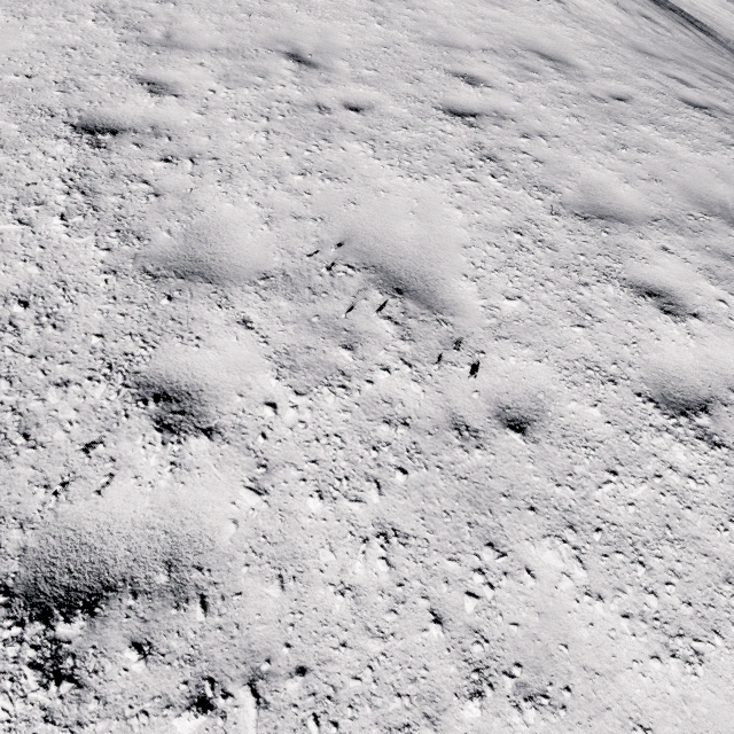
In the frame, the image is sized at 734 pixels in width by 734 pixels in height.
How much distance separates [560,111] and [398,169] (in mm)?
2909

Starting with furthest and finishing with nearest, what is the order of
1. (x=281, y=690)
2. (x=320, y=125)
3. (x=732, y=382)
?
(x=320, y=125) > (x=732, y=382) > (x=281, y=690)

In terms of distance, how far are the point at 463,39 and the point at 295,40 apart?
110 inches

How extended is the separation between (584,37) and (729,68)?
3846mm

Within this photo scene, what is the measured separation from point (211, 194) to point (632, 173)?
4771 millimetres

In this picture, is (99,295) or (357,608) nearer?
(357,608)

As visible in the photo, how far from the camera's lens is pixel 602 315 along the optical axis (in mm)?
3152

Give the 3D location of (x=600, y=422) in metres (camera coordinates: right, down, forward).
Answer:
(1.68, 0.40, 2.63)

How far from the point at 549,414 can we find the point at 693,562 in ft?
3.77

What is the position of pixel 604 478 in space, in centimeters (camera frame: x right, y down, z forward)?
(158, 74, 243)

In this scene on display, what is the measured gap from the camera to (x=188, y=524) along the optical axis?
6.68ft

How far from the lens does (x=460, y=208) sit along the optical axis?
3.69 metres

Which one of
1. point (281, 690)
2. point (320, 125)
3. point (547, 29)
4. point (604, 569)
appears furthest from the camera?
point (547, 29)

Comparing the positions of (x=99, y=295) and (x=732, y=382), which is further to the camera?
(x=732, y=382)

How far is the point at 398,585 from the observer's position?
2.00 metres

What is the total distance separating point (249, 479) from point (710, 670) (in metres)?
2.72

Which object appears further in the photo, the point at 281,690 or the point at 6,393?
the point at 6,393

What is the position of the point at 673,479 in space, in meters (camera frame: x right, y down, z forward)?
(2.07, 0.76, 2.47)

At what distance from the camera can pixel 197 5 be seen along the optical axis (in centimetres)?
563

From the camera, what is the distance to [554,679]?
187cm

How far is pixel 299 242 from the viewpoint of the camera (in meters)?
3.22

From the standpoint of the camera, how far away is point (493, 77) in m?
5.38

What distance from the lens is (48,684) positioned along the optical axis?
5.43 feet
